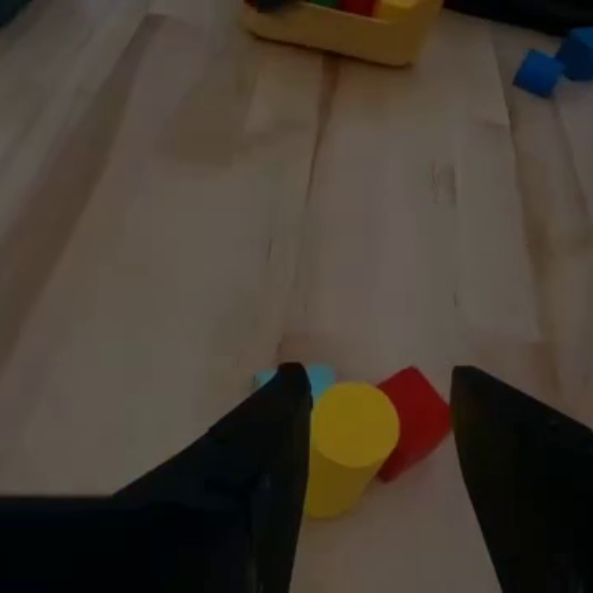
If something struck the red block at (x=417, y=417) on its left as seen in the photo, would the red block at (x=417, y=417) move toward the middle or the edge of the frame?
the edge

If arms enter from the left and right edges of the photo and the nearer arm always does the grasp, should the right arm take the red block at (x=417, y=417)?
yes

